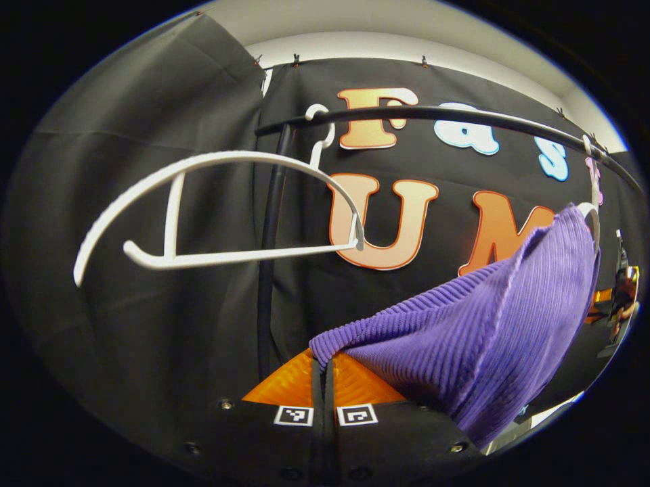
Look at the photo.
1. Ranking point [292, 244] and point [189, 338] by distance from the camera, which comes out farther?
point [292, 244]
2. I want the depth gap: how far behind point [332, 130] is point [236, 113]? (in centimeters) No need to be exact.
31 cm
3. Distance of point [251, 318] from the lens? (in centimeters) No need to be exact.
66 cm
4. If you measured straight from point [334, 209] to point [332, 130] with a ruler, what would you get? (in centimeters) No need to be exact.
42 cm
5. What is the distance between the camera and point [334, 209]? (in centimeters) No need to be exact.
64 cm
6. distance camera point [252, 224]
(in centimeters) No need to be exact.
66 cm
